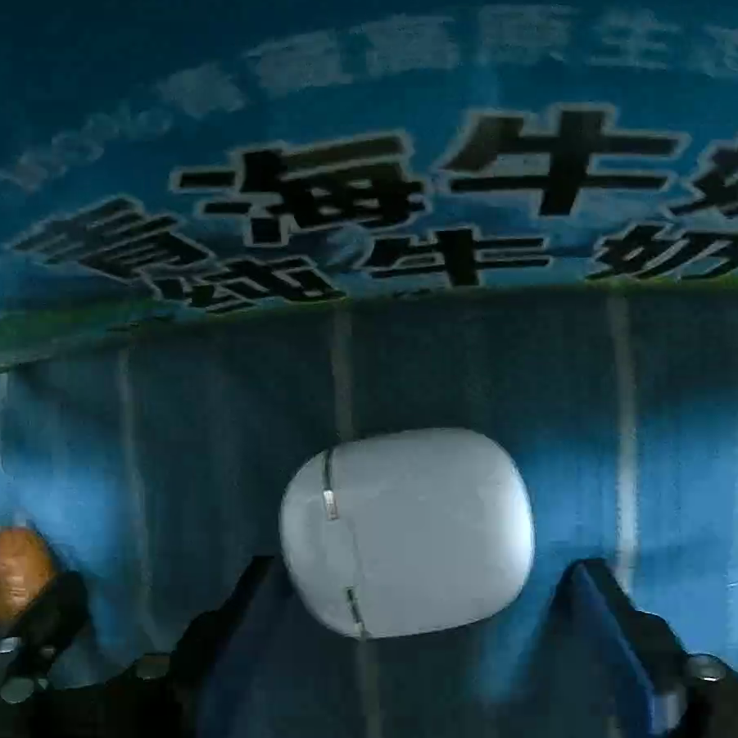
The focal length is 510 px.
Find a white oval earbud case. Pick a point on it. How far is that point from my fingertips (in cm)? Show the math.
Where the fingertips would meet: at (432, 570), depth ≈ 12.9 cm
White oval earbud case: at (405, 531), depth ≈ 10.2 cm
Ahead = object depth - fingertip depth = 10.2 - 12.9 = -2.7 cm
Right of the fingertips ≈ -0.6 cm
Down from the fingertips ≈ -1.6 cm
Total distance = √(ahead² + right² + down²) = √((-2.7)² + (-0.6)² + (-1.6)²) = 3.2 cm
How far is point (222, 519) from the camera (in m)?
0.127
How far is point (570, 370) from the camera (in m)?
0.116
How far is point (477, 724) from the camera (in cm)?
12.2
